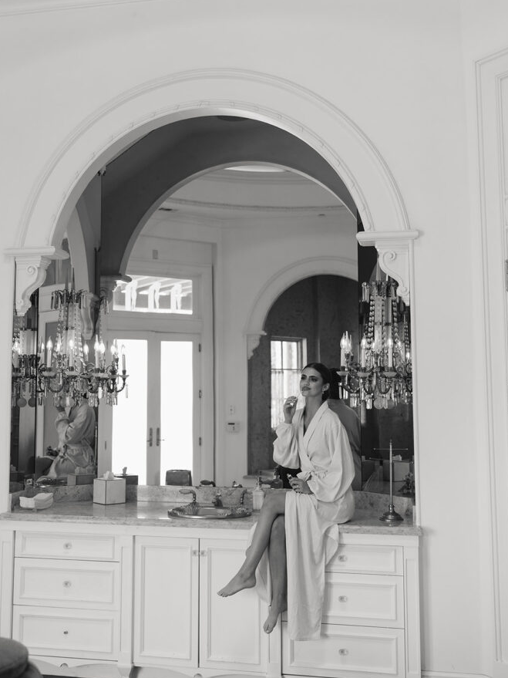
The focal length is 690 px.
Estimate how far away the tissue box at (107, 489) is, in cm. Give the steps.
Endpoints: (93, 491), (126, 491)
True size ≈ 20.4 cm
Size in pixels = 126 − 93 = 33 px
Depth = focal length × true size ÷ size in pixels = 690 × 20.4 ÷ 33 = 426.5 cm
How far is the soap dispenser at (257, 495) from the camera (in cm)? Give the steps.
Endpoints: (258, 475), (258, 511)
True size ≈ 21.2 cm
Size in pixels = 511 − 475 = 36 px
Depth = focal length × true size ÷ size in pixels = 690 × 21.2 ÷ 36 = 406.3 cm
